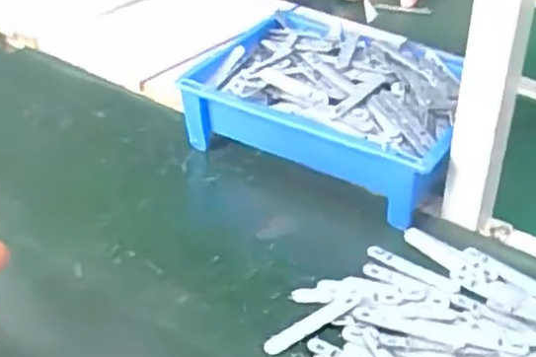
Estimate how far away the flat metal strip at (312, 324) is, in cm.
59.8
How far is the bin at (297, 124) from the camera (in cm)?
81.1
